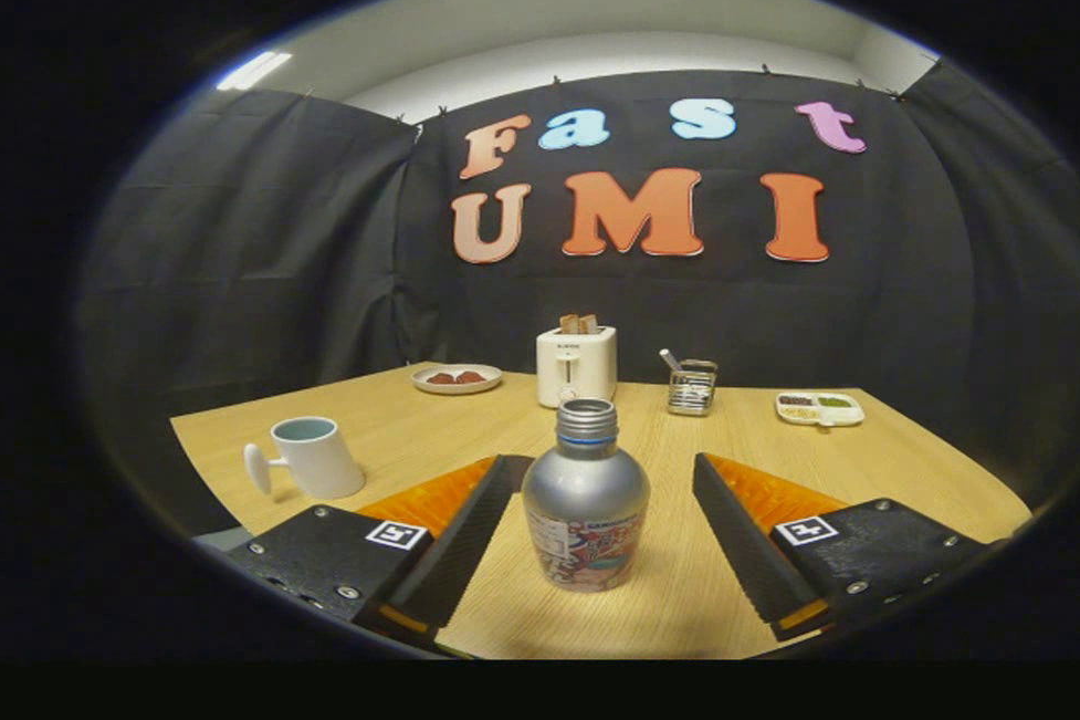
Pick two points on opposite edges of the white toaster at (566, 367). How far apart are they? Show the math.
Actual size ≈ 15.1 cm
Opposite edges: (537, 368), (616, 366)
Apparent size = sqrt((616 - 537)^2 + (368 - 366)^2) = 79 px
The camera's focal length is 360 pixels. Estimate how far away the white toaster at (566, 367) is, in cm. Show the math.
Depth = focal length * actual size / apparent size = 360 * 15.1 / 79 = 68.8 cm
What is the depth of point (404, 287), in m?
1.161
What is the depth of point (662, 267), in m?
0.924
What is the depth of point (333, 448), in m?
0.276
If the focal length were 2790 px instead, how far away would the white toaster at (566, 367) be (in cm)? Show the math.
Depth = focal length * actual size / apparent size = 2790 * 15.1 / 79 = 533.3 cm
